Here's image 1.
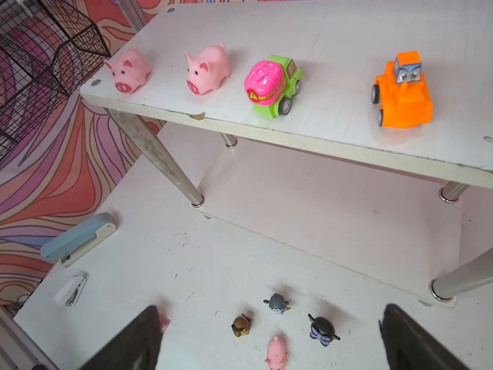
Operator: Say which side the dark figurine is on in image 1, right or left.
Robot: right
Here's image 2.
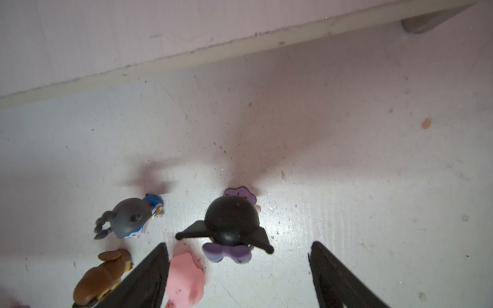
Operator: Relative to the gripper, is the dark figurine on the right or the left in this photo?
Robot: left
